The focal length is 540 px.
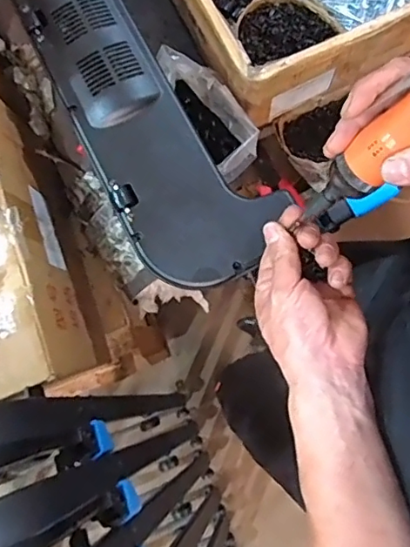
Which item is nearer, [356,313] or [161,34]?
[356,313]

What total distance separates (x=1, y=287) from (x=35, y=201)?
0.472 ft

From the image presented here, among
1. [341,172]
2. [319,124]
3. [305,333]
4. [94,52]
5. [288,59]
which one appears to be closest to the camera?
[341,172]

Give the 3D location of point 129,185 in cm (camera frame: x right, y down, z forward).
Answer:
(-7.9, -9.4, 56.0)

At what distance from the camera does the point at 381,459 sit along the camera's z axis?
42.8 cm

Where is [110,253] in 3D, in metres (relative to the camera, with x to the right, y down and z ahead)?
(-0.104, -0.026, 0.616)

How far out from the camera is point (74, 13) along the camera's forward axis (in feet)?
1.875

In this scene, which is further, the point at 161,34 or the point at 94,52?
the point at 161,34

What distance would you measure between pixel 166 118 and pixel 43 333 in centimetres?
25.0

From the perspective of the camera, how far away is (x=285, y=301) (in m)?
0.449

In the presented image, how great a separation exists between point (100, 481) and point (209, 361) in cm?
90.2

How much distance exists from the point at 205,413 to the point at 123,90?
100.0 centimetres

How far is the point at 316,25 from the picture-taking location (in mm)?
729

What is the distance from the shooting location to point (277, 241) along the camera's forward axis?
47.8 centimetres

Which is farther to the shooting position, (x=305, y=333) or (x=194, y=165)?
(x=194, y=165)

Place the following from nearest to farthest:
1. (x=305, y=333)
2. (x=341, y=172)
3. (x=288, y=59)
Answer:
(x=341, y=172) → (x=305, y=333) → (x=288, y=59)

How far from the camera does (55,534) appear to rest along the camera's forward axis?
44.9 centimetres

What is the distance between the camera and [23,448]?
0.468 meters

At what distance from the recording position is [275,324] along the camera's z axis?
1.463ft

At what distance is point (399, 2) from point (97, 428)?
68.9 centimetres

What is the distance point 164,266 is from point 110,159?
128 mm

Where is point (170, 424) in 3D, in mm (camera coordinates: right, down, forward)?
(-76, 334, 1356)

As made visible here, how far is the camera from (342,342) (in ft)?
1.468
